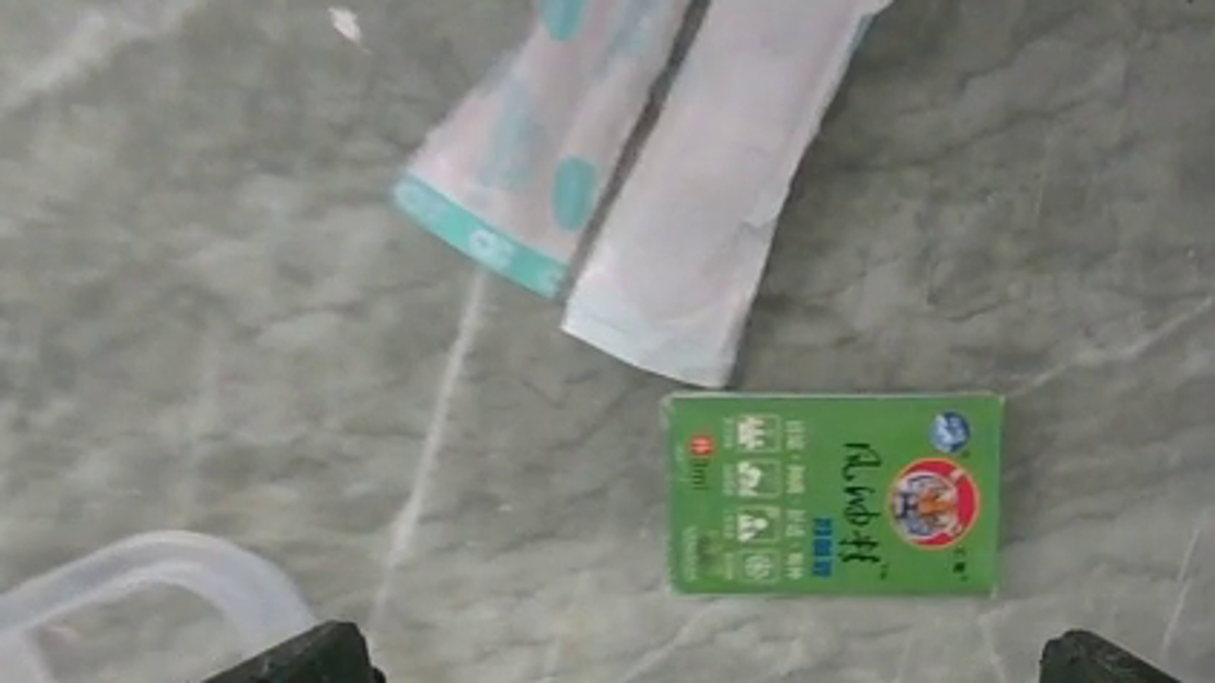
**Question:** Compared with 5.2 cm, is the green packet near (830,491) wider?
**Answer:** no

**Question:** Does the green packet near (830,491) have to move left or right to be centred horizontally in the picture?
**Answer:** left

